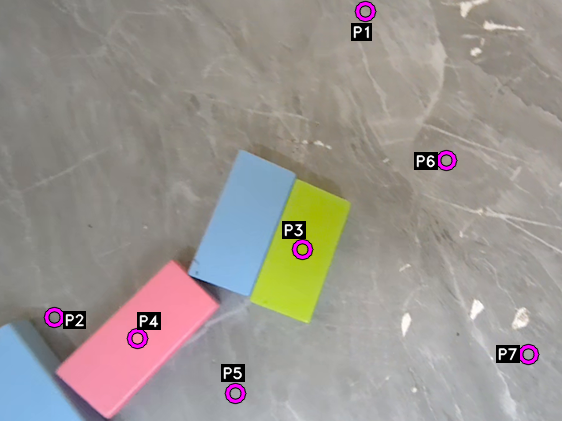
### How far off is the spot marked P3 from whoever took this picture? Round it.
0.21 m.

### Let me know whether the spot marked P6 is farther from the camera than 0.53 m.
Nope.

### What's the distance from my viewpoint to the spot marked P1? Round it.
0.25 m.

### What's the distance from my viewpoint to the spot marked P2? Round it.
0.22 m.

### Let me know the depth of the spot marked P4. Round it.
0.20 m.

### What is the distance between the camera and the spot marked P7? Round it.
0.21 m.

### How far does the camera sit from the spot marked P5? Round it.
0.21 m.

